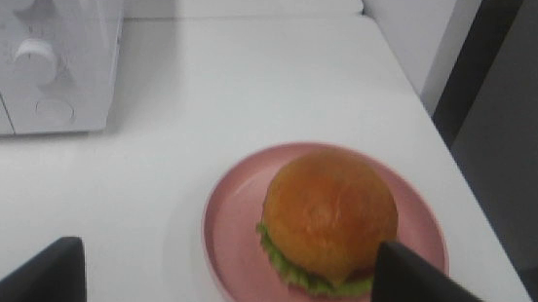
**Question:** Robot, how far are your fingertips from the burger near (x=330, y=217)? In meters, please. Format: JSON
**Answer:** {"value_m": 0.215}

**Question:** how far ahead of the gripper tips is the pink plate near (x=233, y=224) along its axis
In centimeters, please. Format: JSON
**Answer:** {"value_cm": 27.2}

